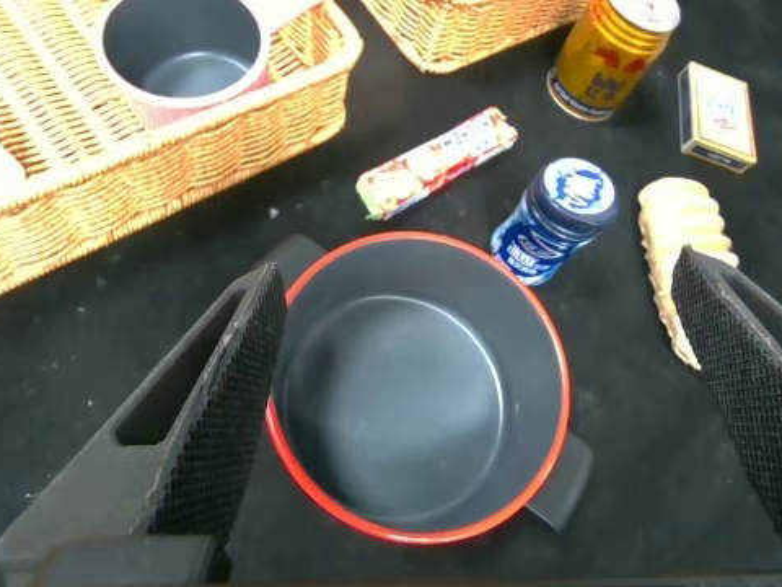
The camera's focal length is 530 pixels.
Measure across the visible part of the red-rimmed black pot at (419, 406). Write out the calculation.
Physical size ≈ 14.5 cm
Opposite edges: (401, 231), (442, 541)
Size in the image = √((442 - 401)² + (541 - 231)²) = 313 px
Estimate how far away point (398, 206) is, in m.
0.339
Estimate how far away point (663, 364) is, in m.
0.362
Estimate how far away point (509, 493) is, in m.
0.246
